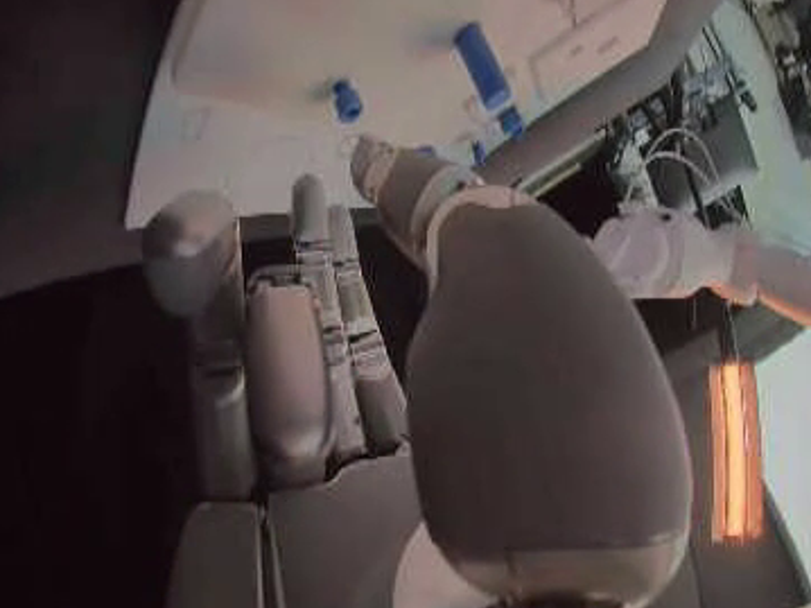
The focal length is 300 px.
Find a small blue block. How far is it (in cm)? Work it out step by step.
Pixel: (489, 82)
Opposite edges: (465, 28), (501, 106)
Size in the image = √((501 − 465)² + (106 − 28)²) = 86 px
Actual size ≈ 4.2 cm
Distance from the camera = focal length × actual size ÷ size in the image = 300 × 4.2 ÷ 86 = 14.7 cm
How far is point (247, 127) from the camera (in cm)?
14.6
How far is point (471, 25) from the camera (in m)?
0.14
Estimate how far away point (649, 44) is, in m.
0.30
